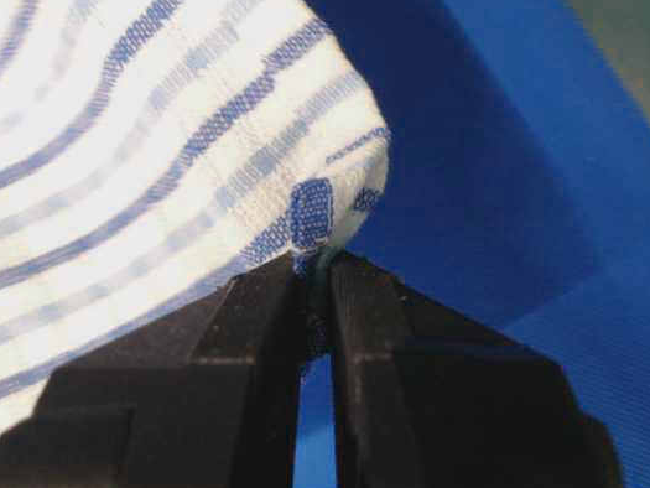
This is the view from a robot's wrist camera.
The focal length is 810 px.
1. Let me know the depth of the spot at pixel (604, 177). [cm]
22.7 cm.
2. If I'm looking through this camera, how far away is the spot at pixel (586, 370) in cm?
21.2 cm or so.
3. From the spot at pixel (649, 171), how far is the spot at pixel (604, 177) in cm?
approx 1.3 cm
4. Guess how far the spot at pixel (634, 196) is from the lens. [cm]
About 22.6 cm from the camera.
